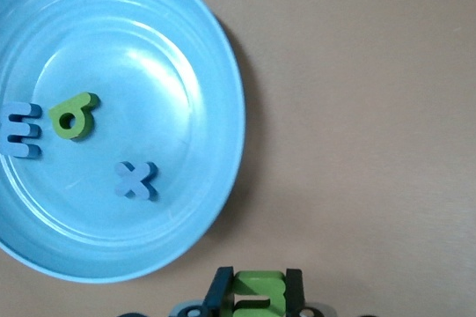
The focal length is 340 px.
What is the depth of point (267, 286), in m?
0.152
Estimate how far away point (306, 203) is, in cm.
21.8
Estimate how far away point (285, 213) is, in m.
0.220
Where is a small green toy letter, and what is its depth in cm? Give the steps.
Pixel: (70, 115)
Endpoints: (69, 99), (86, 135)
Apparent span = sqrt((86 - 69)**2 + (135 - 99)**2) = 40 px
Real span ~ 2.5 cm
Depth = focal length * real span / apparent span = 340 * 2.5 / 40 = 21.2 cm
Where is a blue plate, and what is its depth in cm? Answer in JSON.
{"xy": [112, 27], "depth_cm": 21.7}
